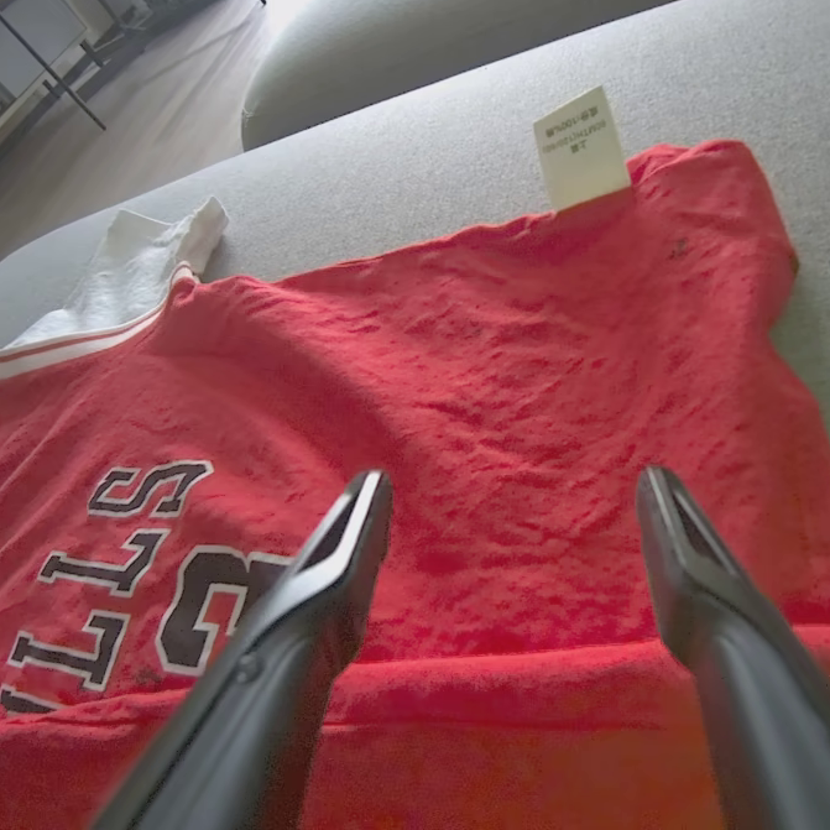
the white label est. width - 1.0 inches.
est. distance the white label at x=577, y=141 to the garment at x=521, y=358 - 2.8 inches.
